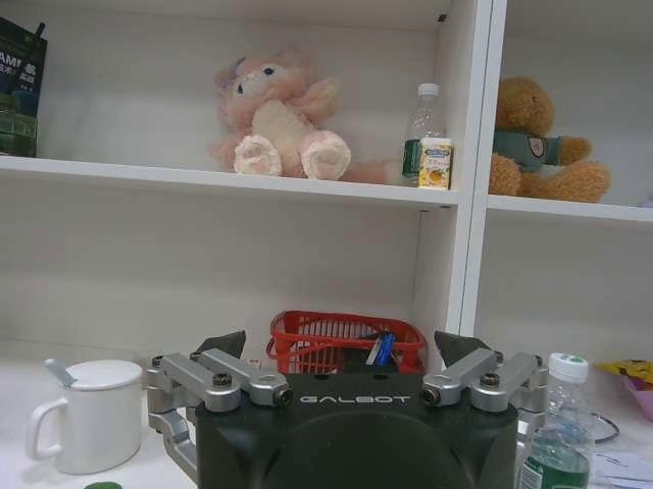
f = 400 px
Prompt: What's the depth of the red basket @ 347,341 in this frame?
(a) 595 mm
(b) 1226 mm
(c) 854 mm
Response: a

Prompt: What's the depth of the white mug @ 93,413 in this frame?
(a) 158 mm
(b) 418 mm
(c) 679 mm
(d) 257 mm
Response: b

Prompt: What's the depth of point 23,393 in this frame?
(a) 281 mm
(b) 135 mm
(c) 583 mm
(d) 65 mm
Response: c

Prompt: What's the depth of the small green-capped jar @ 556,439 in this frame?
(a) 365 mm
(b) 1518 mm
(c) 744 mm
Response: a

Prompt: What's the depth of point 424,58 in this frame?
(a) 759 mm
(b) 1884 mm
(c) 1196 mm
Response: a

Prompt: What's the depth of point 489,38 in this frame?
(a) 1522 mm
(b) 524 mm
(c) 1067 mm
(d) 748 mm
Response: b

